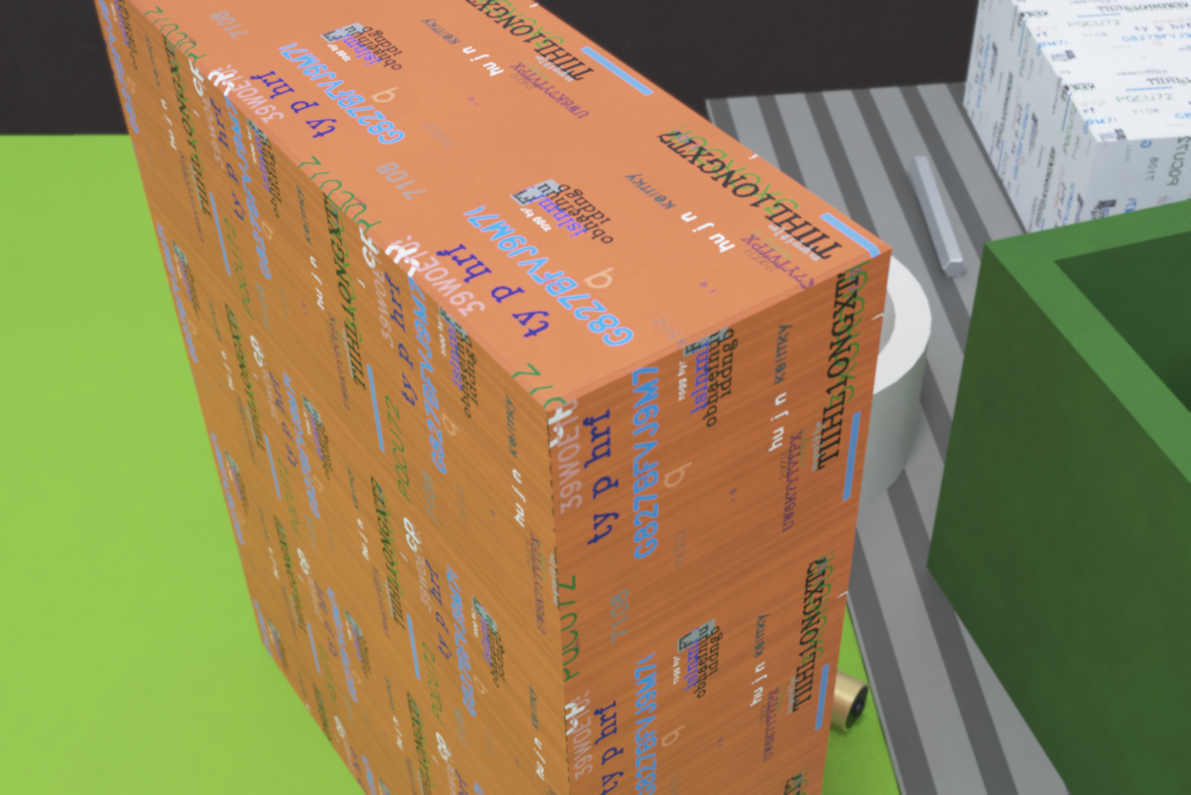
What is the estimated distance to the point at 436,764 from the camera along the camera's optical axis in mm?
330

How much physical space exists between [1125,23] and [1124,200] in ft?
0.274

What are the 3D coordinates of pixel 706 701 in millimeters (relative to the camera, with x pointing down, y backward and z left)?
(53, -270, -20)

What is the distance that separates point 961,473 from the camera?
0.425 meters

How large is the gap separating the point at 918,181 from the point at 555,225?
1.319 feet

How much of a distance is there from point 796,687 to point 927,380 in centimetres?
25.9

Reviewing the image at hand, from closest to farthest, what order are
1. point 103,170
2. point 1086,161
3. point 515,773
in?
point 515,773 → point 1086,161 → point 103,170

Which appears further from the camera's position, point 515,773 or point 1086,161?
point 1086,161

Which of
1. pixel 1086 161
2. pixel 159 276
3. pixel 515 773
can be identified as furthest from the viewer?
pixel 159 276

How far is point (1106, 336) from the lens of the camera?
13.98 inches

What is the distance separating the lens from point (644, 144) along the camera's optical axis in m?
0.248

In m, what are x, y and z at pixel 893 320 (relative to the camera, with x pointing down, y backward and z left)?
(-0.024, -0.482, -0.094)

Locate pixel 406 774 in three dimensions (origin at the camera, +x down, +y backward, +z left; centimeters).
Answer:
(8.8, -35.9, 4.4)

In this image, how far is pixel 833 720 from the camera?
16.41 inches

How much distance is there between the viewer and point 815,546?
262 mm

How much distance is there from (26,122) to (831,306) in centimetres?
89.6

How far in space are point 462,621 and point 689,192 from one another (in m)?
0.088

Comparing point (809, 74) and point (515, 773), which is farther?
point (809, 74)

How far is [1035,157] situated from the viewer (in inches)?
22.60

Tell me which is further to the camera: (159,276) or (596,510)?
(159,276)

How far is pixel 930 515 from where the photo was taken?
47.9 cm

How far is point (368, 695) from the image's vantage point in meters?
0.359

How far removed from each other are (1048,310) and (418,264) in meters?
0.191
